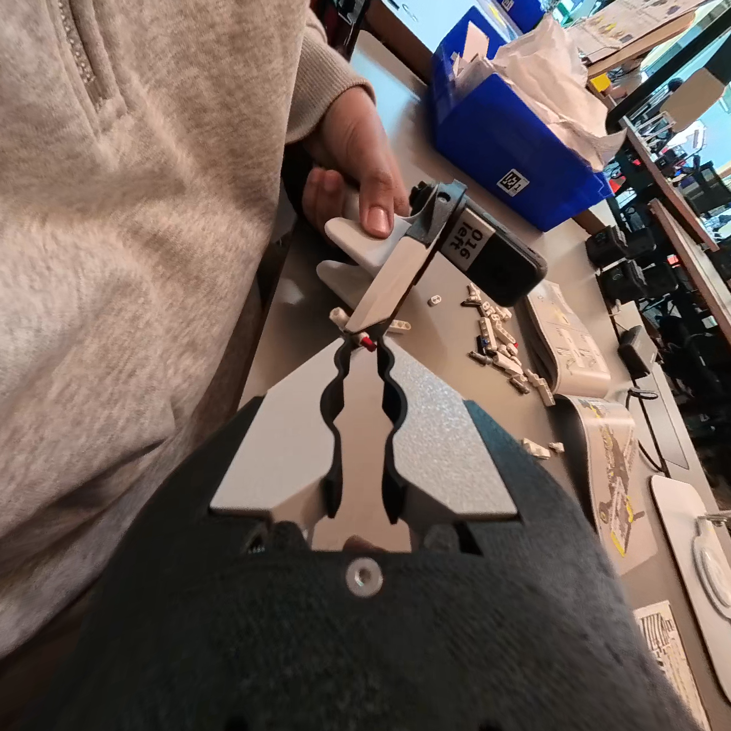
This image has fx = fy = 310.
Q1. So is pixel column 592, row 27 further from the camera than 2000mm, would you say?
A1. No.

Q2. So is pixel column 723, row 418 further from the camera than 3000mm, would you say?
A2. No.

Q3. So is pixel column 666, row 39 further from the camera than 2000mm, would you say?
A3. No.

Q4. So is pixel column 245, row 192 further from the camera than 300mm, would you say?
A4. No.

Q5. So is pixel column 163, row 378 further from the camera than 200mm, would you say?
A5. No.

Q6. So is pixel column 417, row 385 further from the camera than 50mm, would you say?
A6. Yes.

